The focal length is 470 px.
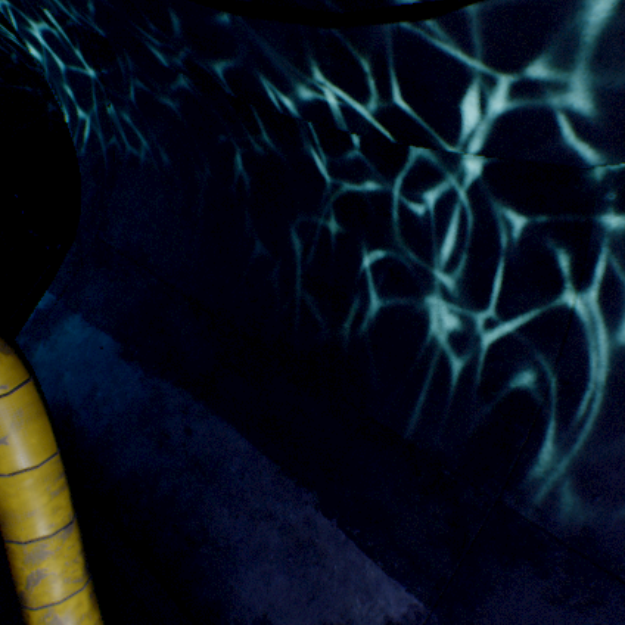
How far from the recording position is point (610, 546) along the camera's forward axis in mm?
2604

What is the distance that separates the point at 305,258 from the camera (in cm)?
470

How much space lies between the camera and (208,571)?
14.3 ft

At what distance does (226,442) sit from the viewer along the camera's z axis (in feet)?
16.1

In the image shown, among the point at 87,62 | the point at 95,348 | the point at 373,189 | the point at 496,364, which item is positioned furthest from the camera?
the point at 95,348

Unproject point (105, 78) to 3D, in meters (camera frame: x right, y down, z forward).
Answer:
(-2.20, -2.44, 5.41)

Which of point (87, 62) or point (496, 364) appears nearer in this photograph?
point (496, 364)

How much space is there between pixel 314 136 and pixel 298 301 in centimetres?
160

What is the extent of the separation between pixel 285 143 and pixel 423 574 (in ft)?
12.1

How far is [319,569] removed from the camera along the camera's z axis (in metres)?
3.84

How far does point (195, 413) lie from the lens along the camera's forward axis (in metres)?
5.23

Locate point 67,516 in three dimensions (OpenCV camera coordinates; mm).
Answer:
(-1546, 1300, 2893)

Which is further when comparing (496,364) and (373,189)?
(373,189)

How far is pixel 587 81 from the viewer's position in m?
1.93

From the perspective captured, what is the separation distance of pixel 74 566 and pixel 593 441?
3391mm

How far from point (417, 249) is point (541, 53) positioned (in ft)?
6.01

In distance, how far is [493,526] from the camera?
10.6 ft

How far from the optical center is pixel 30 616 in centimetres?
283

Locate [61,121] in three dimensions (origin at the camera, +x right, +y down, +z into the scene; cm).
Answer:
(-451, -336, 909)

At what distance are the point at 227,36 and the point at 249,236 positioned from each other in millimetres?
2079

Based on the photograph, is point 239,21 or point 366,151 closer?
point 239,21

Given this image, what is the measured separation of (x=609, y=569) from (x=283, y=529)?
2.65 meters

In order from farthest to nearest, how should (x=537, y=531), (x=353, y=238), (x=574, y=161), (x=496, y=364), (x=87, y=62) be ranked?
(x=87, y=62)
(x=353, y=238)
(x=496, y=364)
(x=537, y=531)
(x=574, y=161)
